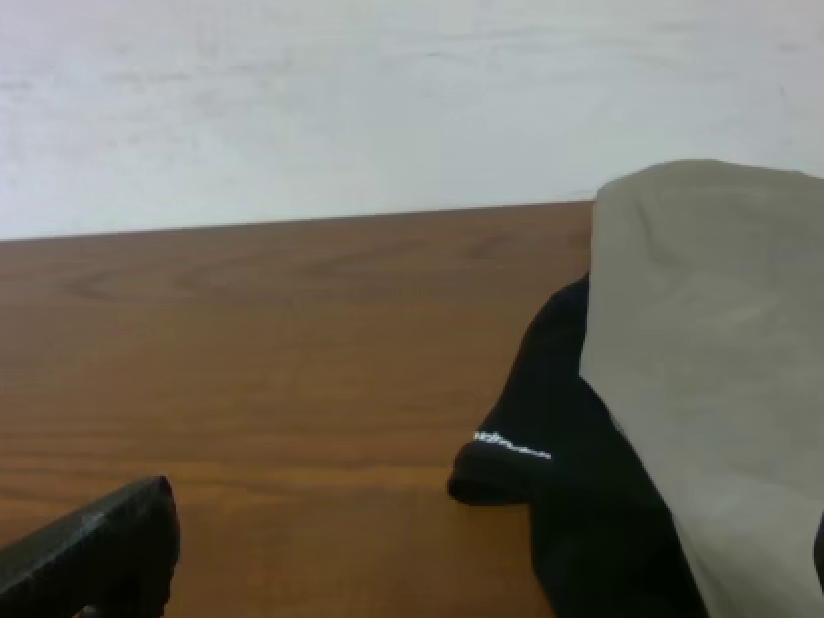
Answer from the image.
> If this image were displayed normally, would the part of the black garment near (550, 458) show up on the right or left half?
Right.
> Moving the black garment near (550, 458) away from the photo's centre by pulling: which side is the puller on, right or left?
Right.
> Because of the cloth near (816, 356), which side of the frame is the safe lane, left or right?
Left.
